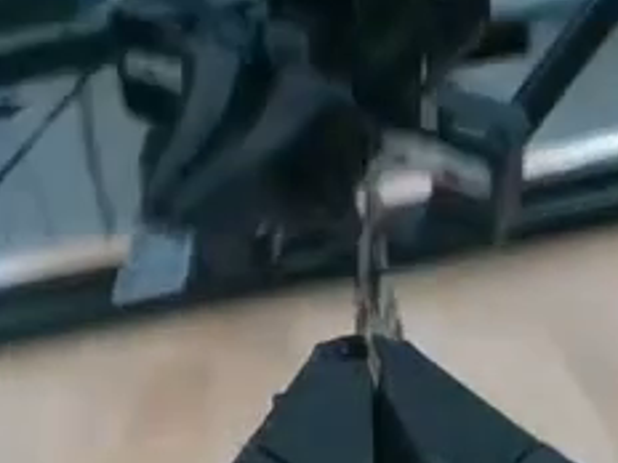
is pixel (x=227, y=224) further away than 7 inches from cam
Yes
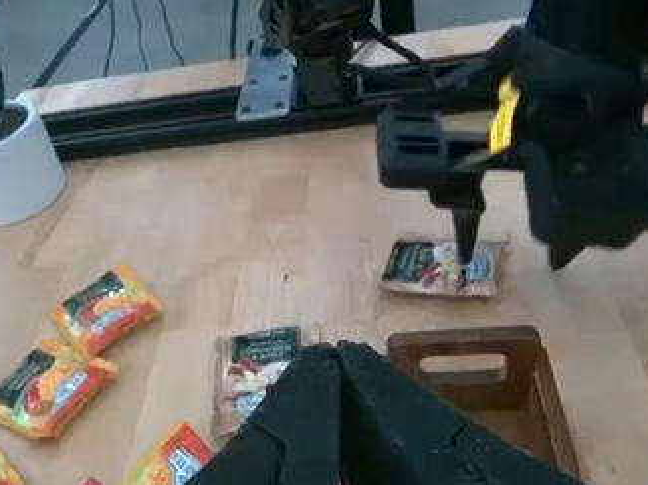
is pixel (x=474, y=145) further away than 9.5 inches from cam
Yes
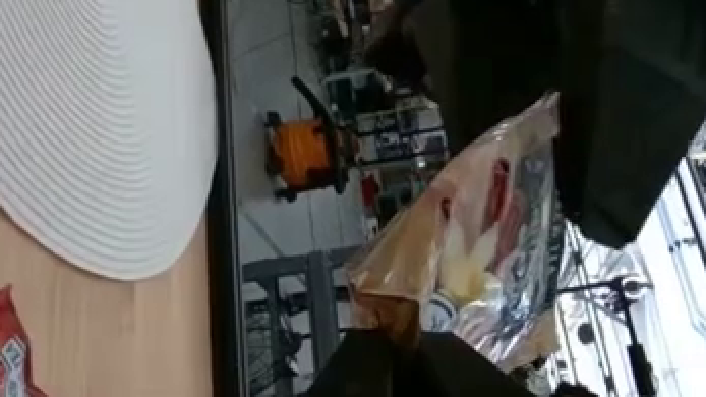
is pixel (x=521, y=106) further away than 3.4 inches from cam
Yes
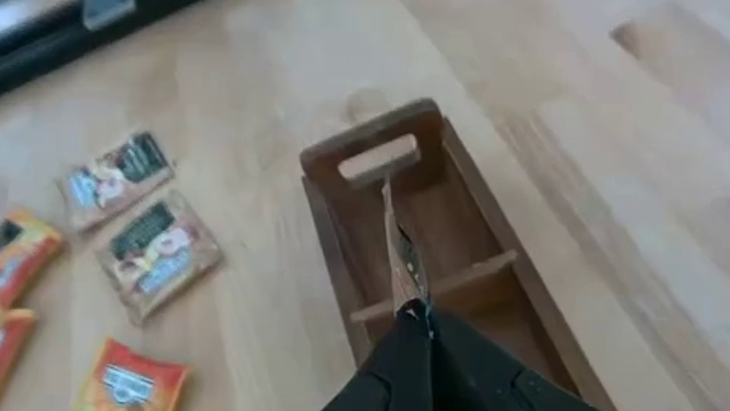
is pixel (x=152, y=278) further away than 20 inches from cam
No
